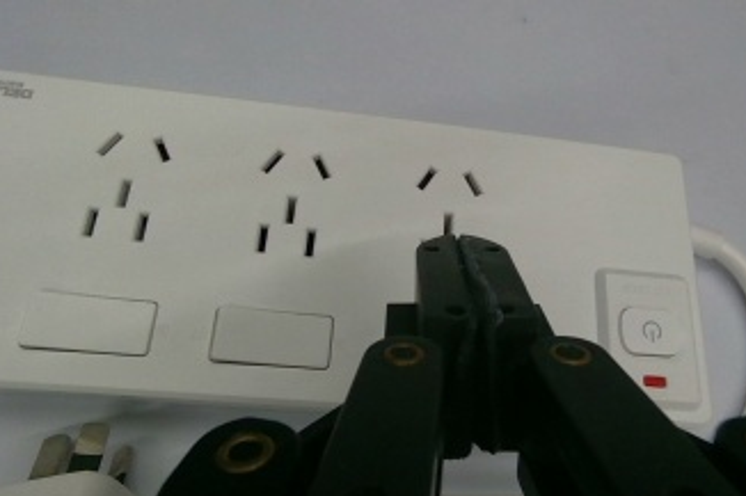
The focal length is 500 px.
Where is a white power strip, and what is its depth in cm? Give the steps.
Pixel: (181, 234)
Edge pixels: (316, 405), (334, 113)
Apparent span = sqrt((334 - 316)^2 + (405 - 113)^2) = 293 px
True span ≈ 8.4 cm
Distance = focal length * true span / apparent span = 500 * 8.4 / 293 = 14.3 cm
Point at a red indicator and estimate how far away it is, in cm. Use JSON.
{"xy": [657, 382], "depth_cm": 13.4}
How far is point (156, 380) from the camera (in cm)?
11.9
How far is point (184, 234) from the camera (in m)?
0.131
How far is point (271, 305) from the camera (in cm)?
12.8
